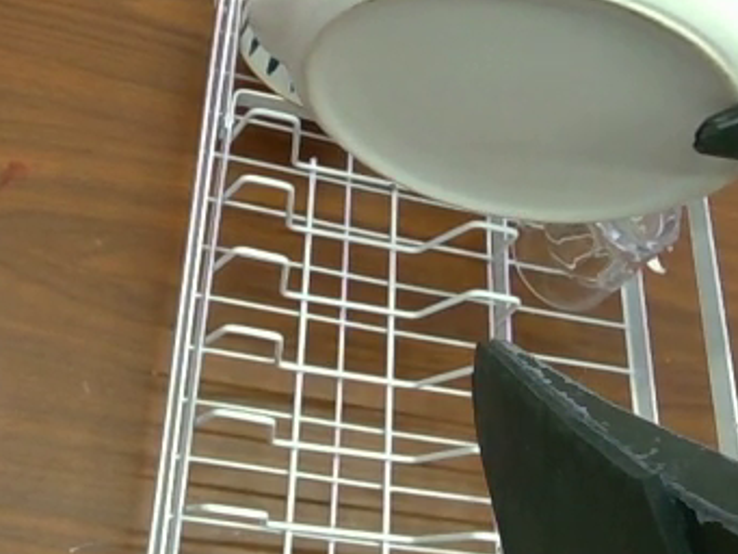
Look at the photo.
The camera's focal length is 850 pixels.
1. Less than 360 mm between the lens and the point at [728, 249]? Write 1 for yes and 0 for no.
0
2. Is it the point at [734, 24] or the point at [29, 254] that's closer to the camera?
the point at [734, 24]
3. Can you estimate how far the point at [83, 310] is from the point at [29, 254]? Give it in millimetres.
about 42 mm
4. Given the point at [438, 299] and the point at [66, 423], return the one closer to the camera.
the point at [66, 423]
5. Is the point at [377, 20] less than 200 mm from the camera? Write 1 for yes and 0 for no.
0
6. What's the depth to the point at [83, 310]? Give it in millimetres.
about 433 mm
